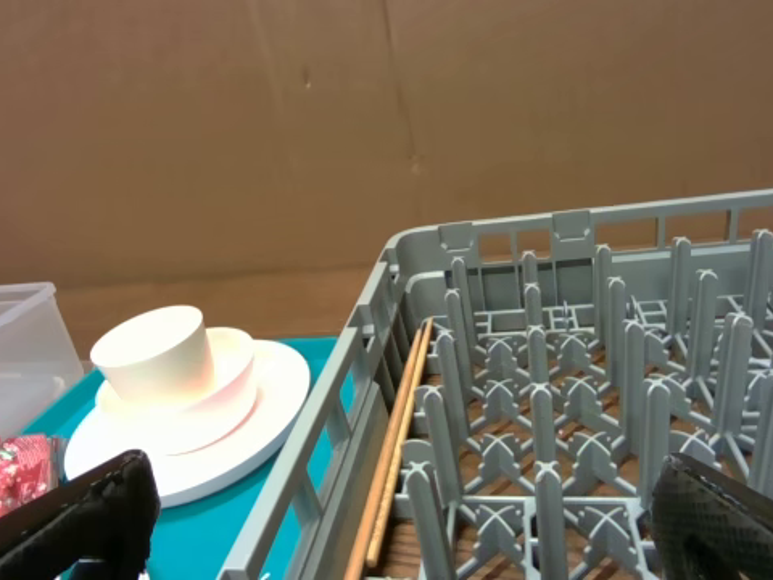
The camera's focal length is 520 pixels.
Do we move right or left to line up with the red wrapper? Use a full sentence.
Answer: For alignment with the red wrapper, the direction of travel is left.
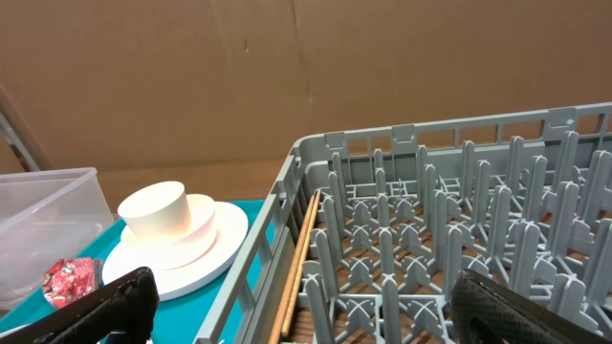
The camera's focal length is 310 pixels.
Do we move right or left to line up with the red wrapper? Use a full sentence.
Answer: For alignment with the red wrapper, the direction of travel is left.
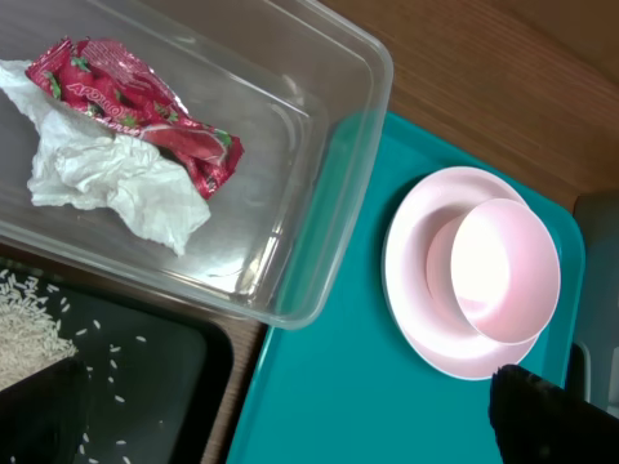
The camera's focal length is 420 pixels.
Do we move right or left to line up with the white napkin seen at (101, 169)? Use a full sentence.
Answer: For alignment with the white napkin, the direction of travel is left.
